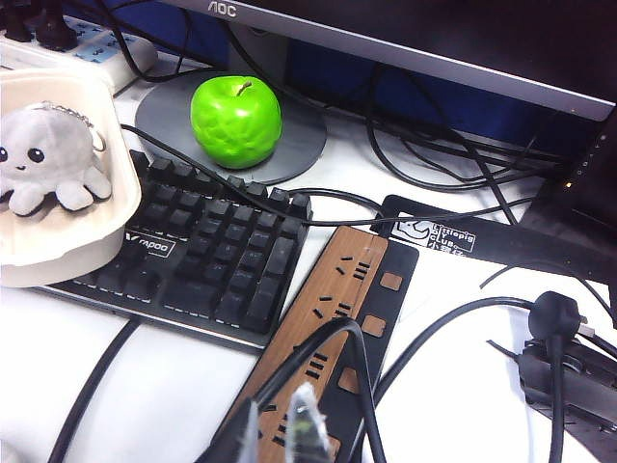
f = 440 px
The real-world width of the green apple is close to 7.9 cm.
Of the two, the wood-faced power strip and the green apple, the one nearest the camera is the wood-faced power strip.
